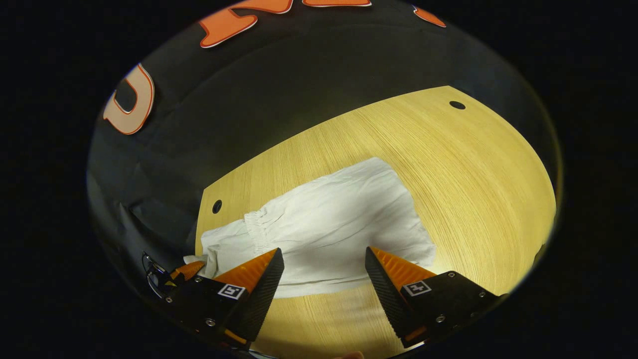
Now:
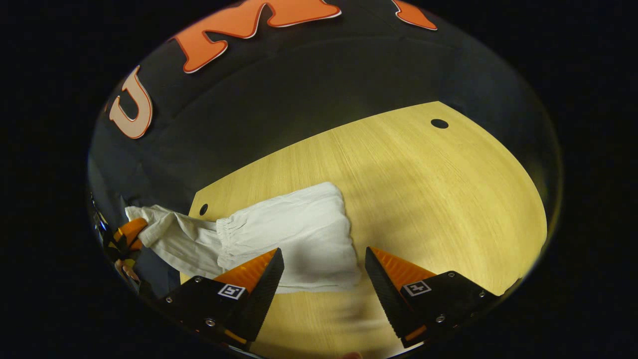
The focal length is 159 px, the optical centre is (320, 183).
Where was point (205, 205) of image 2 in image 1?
[218, 202]
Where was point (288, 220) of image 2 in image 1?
[344, 201]
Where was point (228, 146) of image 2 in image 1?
[243, 130]
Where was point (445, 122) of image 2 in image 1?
[462, 104]
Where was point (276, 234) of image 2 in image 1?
[331, 221]
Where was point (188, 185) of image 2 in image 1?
[194, 182]
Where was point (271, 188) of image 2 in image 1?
[303, 172]
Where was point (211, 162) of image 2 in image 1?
[222, 151]
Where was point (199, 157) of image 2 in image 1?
[208, 146]
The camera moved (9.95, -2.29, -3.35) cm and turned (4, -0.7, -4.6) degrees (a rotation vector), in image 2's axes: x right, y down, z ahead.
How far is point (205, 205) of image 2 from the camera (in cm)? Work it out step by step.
Match in image 1: (218, 202)
Lens distortion: too large to triangulate
Estimated depth ≈ 53.5 cm
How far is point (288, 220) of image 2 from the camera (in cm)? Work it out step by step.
Match in image 1: (344, 201)
Lens distortion: small
With the camera's turn undone = (344, 201) rotated by (-4, 0.7, 4.6) degrees = (344, 214)
Shift in x = 344 - 288 = 56 px
Pixels from centre = 344 - 320 = 24 px
Depth = (focal length · move right - pixels from centre · move ahead) / shift = (159 · 9.95 - 24 · (-3.35)) / 56 = (1582.05 - (-80.4)) / 56 = 1662.45 / 56 = 29.7 cm
